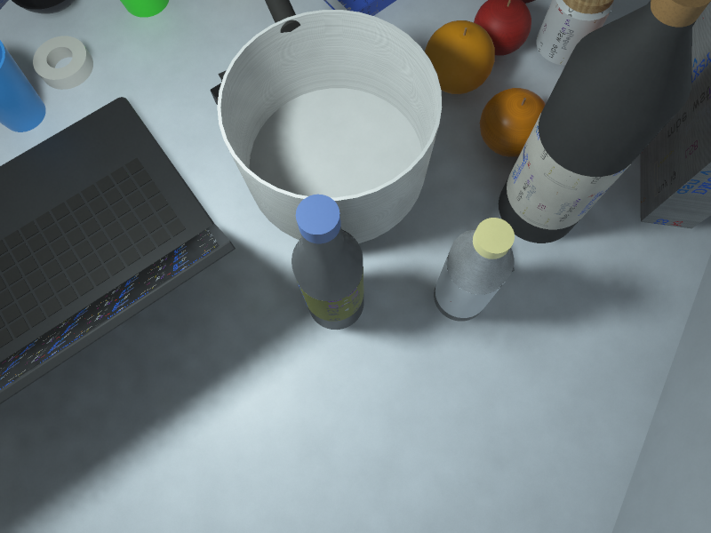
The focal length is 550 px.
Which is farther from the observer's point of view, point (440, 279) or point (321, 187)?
point (321, 187)

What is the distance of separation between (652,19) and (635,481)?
0.41 meters

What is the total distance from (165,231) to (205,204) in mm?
55

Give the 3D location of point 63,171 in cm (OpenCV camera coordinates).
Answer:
(-33.7, -11.0, 63.9)

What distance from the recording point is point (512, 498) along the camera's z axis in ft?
1.74

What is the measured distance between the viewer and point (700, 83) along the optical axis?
1.732ft

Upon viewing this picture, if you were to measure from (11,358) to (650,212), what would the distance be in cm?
67.0

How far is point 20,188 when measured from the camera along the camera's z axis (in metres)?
0.63

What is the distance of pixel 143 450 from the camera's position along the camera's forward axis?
1.805ft

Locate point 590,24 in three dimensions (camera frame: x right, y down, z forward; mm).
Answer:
(261, -269, 615)

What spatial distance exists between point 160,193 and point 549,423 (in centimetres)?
48.4

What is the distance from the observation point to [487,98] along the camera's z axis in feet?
2.21

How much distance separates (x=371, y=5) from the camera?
69.8 centimetres

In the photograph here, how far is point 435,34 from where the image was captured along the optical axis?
630 mm

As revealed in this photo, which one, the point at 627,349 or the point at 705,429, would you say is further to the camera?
the point at 627,349

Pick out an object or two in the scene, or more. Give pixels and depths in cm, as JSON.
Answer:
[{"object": "bottle", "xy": [475, 269], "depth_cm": 45.6}]

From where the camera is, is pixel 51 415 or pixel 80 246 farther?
pixel 80 246

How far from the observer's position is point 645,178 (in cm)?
61.9
